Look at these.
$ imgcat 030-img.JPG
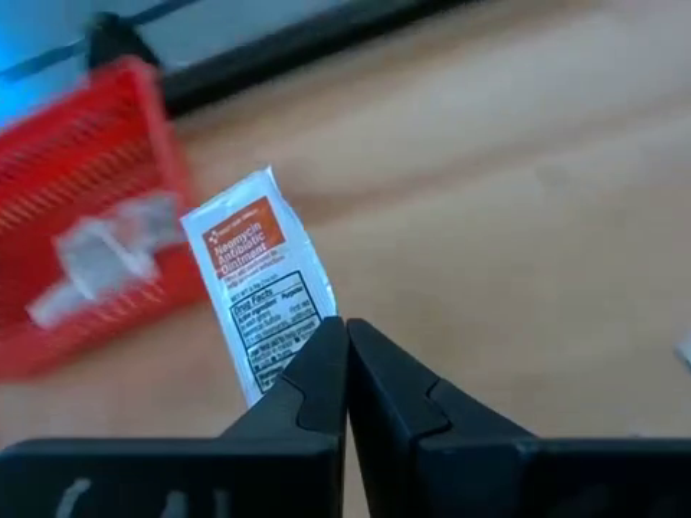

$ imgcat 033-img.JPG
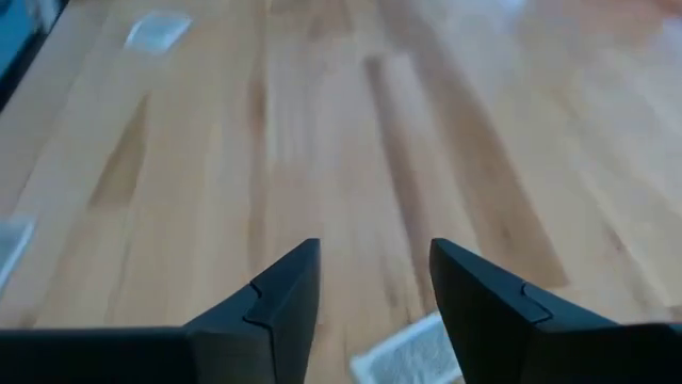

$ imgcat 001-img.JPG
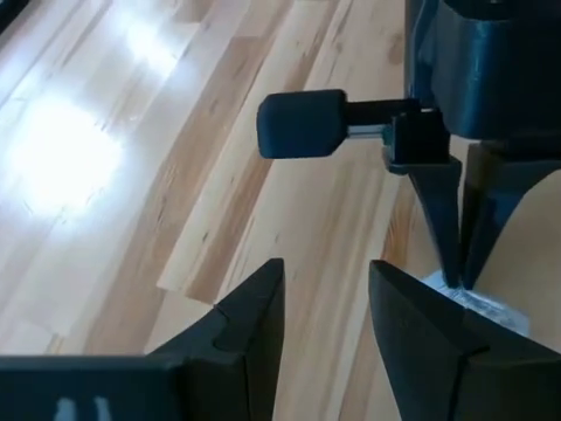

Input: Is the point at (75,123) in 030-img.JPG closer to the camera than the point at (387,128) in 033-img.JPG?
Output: Yes
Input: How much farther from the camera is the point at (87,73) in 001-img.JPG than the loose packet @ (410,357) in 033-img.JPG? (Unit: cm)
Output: 19.5cm
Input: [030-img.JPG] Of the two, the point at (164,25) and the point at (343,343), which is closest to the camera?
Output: The point at (343,343)
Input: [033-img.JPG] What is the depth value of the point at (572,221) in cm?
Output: ~21.9cm
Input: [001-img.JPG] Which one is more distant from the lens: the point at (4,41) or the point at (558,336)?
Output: The point at (4,41)
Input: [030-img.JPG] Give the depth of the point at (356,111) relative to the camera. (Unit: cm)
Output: ~24.2cm
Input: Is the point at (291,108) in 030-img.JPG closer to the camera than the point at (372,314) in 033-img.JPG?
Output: No
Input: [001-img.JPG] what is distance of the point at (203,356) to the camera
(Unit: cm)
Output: ~5.5cm
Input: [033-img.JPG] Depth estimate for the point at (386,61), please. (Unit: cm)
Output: ~31.4cm
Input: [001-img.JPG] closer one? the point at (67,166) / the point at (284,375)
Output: The point at (284,375)
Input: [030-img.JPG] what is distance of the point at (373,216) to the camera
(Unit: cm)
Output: ~21.9cm
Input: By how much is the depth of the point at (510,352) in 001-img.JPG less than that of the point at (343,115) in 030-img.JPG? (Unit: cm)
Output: 18.6cm
